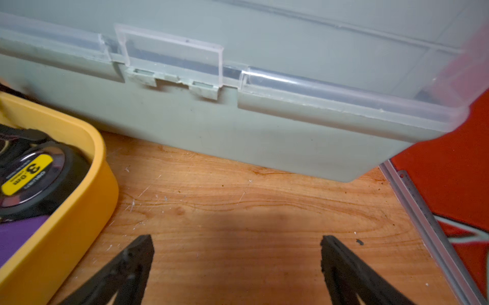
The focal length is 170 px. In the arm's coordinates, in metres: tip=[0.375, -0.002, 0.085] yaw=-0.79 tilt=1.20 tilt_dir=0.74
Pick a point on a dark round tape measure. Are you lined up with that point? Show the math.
Dark round tape measure: pixel (39, 179)
Spot straight below the gripper: (229, 270)
Error right in the image ≈ -0.156 m
Error up in the image ≈ 0.045 m
Image right, in the arm's axes = (cos(yaw), sin(yaw)) = (cos(-0.79), sin(-0.79)) = (0.704, -0.710)
Image up, in the arm's axes = (-sin(yaw), cos(yaw)) = (0.710, 0.704)
Move = error right × image right + error up × image up = -0.156 × (0.704, -0.710) + 0.045 × (0.710, 0.704) = (-0.078, 0.142) m
Target = tip + move = (0.375, -0.002) + (-0.078, 0.142) = (0.297, 0.140) m
Distance to move = √((-0.078)² + 0.142²) = 0.162 m
Lined up (within 0.02 m)? 0.162 ≥ 0.02, so no
